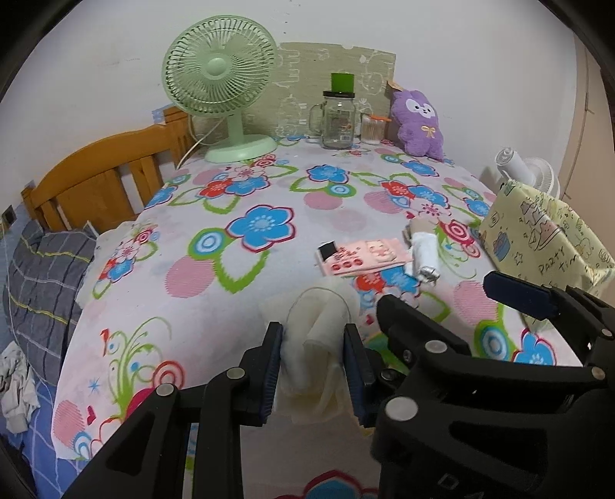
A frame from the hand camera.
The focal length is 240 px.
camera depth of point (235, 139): 463 mm
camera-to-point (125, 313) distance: 179 mm
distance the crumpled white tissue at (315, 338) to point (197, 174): 441 mm
